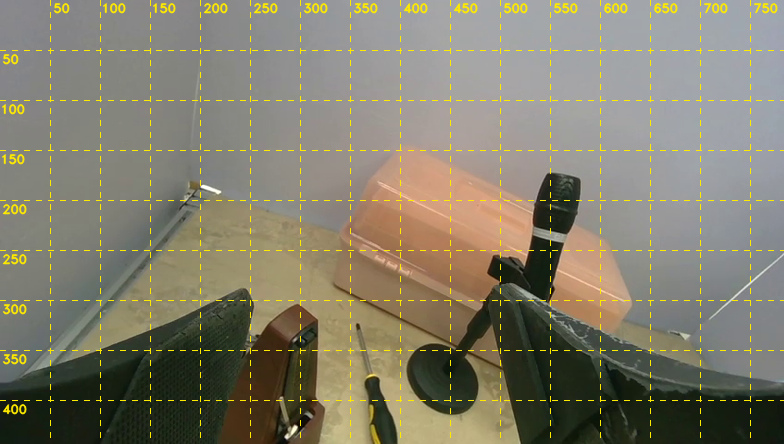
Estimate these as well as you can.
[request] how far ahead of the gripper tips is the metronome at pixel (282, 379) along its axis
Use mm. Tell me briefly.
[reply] 47 mm from the fingertips.
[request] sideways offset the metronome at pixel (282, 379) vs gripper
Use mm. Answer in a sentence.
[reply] I'd say 89 mm to the left.
